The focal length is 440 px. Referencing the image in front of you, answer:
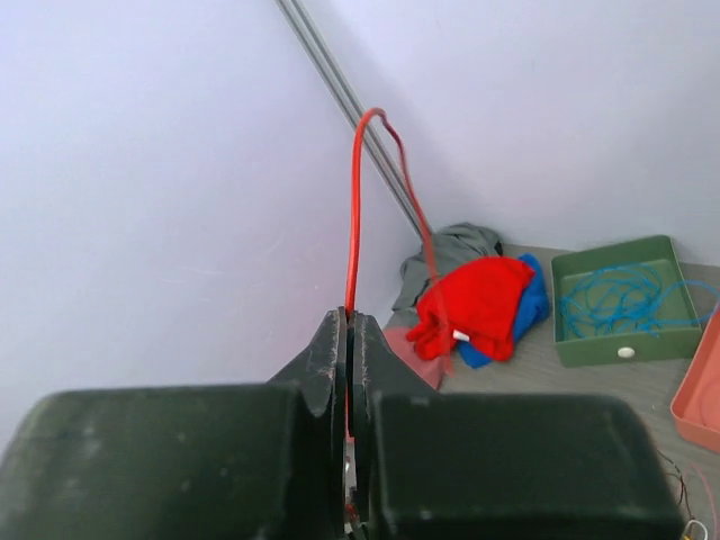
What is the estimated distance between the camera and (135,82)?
2.154ft

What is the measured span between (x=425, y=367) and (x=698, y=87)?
55.4 cm

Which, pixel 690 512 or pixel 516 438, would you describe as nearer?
pixel 516 438

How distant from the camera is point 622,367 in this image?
0.649 metres

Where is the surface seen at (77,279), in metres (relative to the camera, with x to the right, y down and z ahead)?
(-0.421, 0.015, 0.645)

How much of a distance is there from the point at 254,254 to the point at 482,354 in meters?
0.451

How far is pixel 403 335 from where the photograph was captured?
2.843 ft

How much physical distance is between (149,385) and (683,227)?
2.915ft

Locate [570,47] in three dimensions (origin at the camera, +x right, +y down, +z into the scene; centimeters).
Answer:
(27.1, -28.8, 56.6)

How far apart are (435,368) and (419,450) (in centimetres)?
78.8

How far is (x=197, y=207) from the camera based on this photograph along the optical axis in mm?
743

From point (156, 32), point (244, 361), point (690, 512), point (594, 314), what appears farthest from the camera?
point (244, 361)

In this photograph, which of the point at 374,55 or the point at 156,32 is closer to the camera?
the point at 156,32

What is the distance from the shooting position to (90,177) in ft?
2.093

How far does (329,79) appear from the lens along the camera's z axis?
0.857m

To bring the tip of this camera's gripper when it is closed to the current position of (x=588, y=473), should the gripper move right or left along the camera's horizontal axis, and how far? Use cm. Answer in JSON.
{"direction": "right", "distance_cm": 1.9}

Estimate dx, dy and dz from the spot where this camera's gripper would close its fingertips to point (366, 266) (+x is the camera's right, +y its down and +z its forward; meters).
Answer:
(0.013, -0.026, 0.853)

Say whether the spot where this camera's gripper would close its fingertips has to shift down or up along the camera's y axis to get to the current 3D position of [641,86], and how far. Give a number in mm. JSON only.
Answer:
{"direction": "up", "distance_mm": 249}

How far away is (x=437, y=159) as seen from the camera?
2.906 feet

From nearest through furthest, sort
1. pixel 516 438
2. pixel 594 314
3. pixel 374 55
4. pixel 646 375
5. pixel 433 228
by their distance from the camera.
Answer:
1. pixel 516 438
2. pixel 646 375
3. pixel 594 314
4. pixel 374 55
5. pixel 433 228

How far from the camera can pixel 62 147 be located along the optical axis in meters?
0.610

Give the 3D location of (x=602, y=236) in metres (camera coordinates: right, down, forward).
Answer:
(0.428, -0.058, 0.777)

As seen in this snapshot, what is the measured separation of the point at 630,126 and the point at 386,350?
647 millimetres

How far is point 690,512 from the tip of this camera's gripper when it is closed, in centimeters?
57.9

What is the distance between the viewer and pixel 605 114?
60.4cm

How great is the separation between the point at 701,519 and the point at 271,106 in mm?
853

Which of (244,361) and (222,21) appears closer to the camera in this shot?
(222,21)
